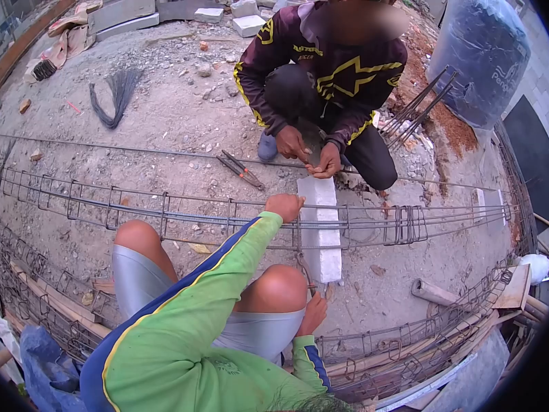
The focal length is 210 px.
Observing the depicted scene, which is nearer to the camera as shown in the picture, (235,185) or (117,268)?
(117,268)

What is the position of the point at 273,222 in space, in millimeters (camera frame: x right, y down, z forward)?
(-2, 38, 497)

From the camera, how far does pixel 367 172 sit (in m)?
0.693

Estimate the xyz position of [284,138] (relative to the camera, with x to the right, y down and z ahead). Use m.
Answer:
(0.033, -0.201, 0.609)

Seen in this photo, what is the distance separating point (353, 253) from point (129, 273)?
80.1 cm

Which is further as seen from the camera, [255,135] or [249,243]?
[255,135]

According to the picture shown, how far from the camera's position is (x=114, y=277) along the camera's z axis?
1.160 ft

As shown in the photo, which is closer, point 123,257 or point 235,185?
point 123,257

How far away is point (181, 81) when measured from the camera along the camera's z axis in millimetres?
859

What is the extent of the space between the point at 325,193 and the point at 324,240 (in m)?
0.148

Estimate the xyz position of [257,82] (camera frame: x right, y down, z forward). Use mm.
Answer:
(-47, -371, 557)

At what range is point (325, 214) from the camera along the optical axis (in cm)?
65.8

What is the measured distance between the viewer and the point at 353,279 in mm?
824

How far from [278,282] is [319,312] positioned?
0.280m

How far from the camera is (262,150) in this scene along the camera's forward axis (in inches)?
33.89

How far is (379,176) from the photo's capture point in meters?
0.665

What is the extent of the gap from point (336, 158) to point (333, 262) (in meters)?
0.320

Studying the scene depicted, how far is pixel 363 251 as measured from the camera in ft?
2.811

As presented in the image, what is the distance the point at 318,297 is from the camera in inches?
22.48

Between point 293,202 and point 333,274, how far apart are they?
0.870 feet

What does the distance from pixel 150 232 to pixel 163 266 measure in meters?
0.076
